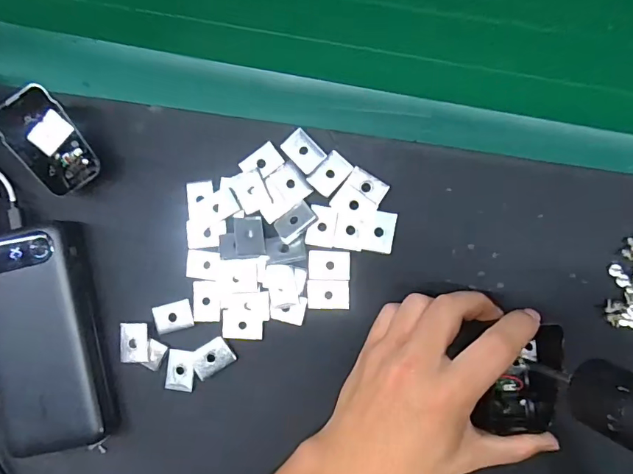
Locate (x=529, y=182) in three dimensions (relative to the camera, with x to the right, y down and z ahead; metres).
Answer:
(0.142, -0.036, 0.299)

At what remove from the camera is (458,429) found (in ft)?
0.79

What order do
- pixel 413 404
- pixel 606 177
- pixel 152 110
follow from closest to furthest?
pixel 413 404
pixel 606 177
pixel 152 110

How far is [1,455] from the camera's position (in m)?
0.33

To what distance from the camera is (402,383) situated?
0.816ft

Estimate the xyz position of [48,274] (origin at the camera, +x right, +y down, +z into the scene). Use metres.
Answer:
(-0.184, 0.026, 0.307)

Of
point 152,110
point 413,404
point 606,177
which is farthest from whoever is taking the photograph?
point 152,110

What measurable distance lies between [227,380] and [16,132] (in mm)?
225

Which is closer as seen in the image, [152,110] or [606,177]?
[606,177]

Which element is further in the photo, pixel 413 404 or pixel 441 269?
pixel 441 269

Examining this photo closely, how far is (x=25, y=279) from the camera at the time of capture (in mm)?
310

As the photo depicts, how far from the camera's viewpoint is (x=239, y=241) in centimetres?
30.6

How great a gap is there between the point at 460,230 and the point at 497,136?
0.223 ft

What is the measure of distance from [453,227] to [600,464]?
0.17m

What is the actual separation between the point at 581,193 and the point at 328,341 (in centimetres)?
19.5

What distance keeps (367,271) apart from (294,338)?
2.69 inches

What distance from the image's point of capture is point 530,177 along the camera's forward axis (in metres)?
0.30

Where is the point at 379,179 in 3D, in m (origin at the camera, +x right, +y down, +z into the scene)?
(0.043, -0.039, 0.304)

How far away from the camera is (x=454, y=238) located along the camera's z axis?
11.93 inches

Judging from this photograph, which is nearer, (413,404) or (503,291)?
(413,404)

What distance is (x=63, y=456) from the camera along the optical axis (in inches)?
12.82

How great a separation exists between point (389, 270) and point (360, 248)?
0.081 ft

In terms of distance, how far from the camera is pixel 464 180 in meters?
0.30
